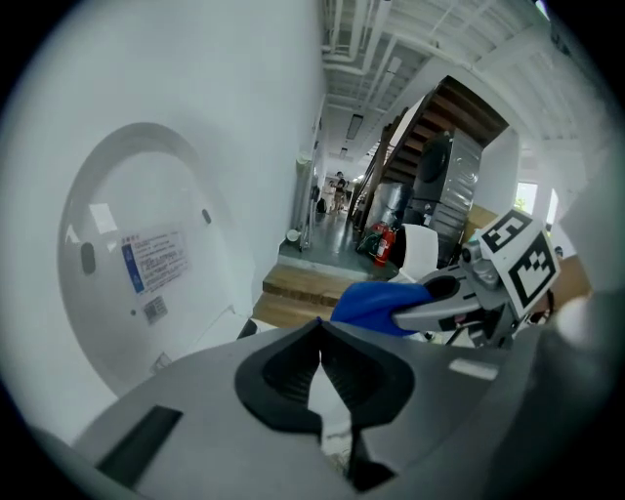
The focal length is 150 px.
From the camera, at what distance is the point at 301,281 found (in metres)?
1.28

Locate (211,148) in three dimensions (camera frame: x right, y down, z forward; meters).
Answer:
(-0.311, -0.303, 0.343)

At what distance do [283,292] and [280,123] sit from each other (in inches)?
48.03

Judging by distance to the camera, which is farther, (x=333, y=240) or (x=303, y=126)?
(x=333, y=240)

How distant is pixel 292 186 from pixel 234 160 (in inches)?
39.38

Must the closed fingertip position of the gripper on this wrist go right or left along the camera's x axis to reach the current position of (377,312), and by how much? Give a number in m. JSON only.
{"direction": "right", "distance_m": 0.072}

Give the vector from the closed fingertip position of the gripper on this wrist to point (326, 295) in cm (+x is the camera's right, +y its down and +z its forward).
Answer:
(9.4, 32.9, 106.1)

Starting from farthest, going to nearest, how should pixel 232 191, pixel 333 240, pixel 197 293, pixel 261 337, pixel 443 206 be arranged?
pixel 333 240
pixel 443 206
pixel 232 191
pixel 197 293
pixel 261 337

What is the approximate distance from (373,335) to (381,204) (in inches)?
98.00

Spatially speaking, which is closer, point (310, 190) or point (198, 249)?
point (198, 249)

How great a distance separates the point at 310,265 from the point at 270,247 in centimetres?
45.3

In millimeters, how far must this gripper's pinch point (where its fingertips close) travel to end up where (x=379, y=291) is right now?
92

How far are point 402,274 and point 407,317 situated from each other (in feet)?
3.12

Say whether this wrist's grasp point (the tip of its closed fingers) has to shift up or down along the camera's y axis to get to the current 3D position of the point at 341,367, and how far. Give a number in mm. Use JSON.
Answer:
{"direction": "down", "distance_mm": 22}

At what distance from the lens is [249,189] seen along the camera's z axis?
25.60 inches

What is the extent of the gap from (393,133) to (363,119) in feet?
2.16

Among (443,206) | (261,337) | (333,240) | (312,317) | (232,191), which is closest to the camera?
(261,337)

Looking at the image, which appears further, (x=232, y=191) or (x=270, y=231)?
(x=270, y=231)

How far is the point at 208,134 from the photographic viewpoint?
1.010 ft

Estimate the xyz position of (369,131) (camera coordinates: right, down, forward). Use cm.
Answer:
(123.9, -262.8, 267.2)

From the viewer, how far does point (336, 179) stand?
4710 millimetres

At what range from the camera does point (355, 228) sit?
3426 mm

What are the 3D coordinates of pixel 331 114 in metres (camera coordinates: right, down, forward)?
(0.351, -2.704, 2.359)

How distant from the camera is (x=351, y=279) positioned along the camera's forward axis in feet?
4.75

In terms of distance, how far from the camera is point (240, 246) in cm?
40.9

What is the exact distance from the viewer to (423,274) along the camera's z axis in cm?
102.2

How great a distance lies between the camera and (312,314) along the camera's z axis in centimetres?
106.9
